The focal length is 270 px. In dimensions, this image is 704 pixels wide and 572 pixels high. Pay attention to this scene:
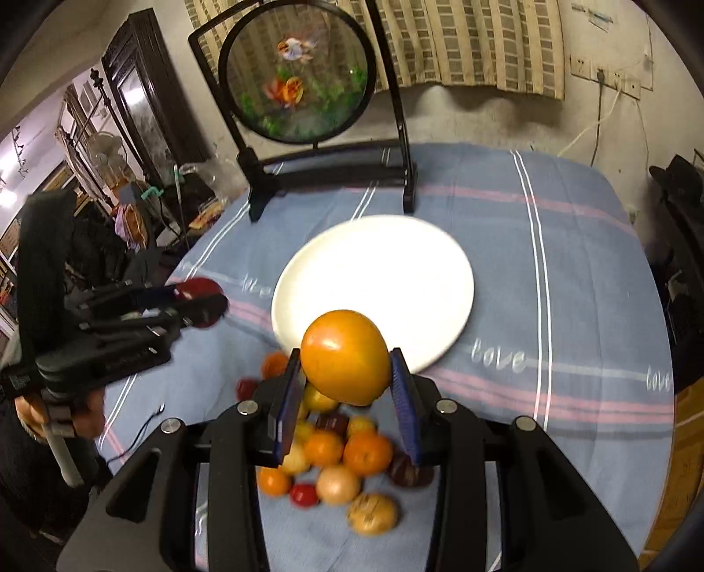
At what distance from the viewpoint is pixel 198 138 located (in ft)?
4.177

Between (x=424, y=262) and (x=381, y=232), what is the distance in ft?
0.278

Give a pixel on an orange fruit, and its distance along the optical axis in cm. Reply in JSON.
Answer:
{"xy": [346, 370], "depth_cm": 9.7}

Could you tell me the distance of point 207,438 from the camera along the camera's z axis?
0.063 meters

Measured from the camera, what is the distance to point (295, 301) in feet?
1.214

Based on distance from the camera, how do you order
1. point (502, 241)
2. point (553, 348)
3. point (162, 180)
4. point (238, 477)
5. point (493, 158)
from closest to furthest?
point (238, 477) → point (553, 348) → point (502, 241) → point (493, 158) → point (162, 180)

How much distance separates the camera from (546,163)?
41.4 centimetres

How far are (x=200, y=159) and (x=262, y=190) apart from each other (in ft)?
3.912

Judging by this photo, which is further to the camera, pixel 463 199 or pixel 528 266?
pixel 463 199

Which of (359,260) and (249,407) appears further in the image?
(359,260)

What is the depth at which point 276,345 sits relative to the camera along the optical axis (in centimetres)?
34.4

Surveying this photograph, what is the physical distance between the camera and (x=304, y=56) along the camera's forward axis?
0.318 metres

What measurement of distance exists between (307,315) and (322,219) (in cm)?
20.7

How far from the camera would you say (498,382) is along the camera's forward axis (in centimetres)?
23.9

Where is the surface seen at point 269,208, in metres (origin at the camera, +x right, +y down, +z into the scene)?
(-0.180, -0.179, 0.576)

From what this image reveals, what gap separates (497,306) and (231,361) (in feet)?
1.171

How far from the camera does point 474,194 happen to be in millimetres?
416

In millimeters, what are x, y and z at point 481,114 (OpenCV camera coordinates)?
(507, -661, 784)
